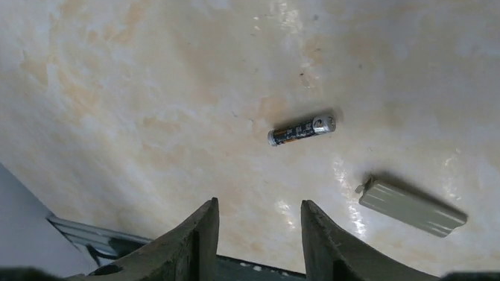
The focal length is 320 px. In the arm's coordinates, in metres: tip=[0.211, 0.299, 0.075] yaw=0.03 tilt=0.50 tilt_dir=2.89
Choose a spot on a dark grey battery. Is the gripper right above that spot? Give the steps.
Dark grey battery: pixel (320, 125)
Going straight down, the gripper lands at: (303, 141)
Error right in the image ≈ 0.008 m
Error up in the image ≈ 0.014 m
Image right, in the arm's axes = (cos(yaw), sin(yaw)) = (cos(0.03), sin(0.03)) = (1.000, 0.030)
Image up, in the arm's axes = (-sin(yaw), cos(yaw)) = (-0.030, 1.000)
Move = error right · image right + error up · image up = 0.008 · (1.000, 0.030) + 0.014 · (-0.030, 1.000) = (0.008, 0.014) m
Goal = tip + move = (0.211, 0.299) + (0.008, 0.014) = (0.219, 0.313) m
Distance to move = √(0.008² + 0.014²) = 0.016 m
Lined up (within 0.02 m)? 0.016 < 0.02, so yes
